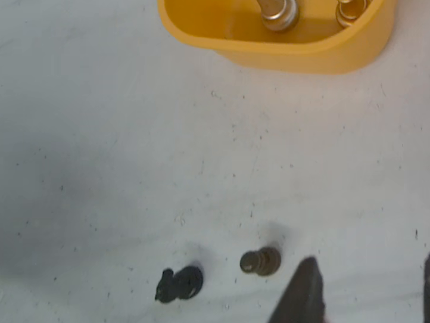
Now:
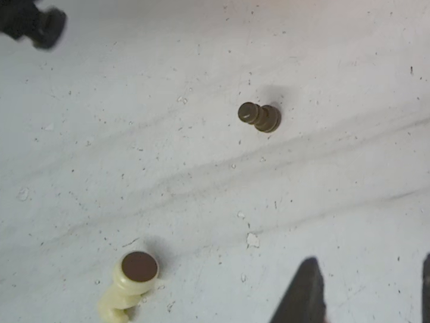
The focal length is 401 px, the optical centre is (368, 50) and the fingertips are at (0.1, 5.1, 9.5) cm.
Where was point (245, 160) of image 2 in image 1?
[239, 301]
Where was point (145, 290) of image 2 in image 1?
out of view
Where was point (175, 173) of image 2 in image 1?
[164, 303]
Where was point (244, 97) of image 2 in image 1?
[245, 232]
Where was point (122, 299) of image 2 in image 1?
out of view
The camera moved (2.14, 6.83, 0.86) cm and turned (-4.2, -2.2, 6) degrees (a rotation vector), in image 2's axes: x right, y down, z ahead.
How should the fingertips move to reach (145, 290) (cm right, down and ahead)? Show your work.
Same point in image 1: out of view, so can't triangulate
Depth ≈ 22.9 cm
Right of the camera ≈ -12.8 cm
Down from the camera ≈ 12.8 cm
Offset = (right, down, depth) − fingertips = (-12.8, 12.8, 22.9) − (0.1, 5.1, 9.5) = (-12.9, 7.7, 13.4) cm
Between the fingers? no
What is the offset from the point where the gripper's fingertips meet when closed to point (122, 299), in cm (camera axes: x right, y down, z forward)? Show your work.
Same point in image 1: out of view, so can't triangulate
Depth ≈ 22.7 cm
Right of the camera ≈ -14.0 cm
Down from the camera ≈ 13.2 cm
Offset = (right, down, depth) − fingertips = (-14.0, 13.2, 22.7) − (0.1, 5.1, 9.5) = (-14.1, 8.1, 13.2) cm
Between the fingers? no
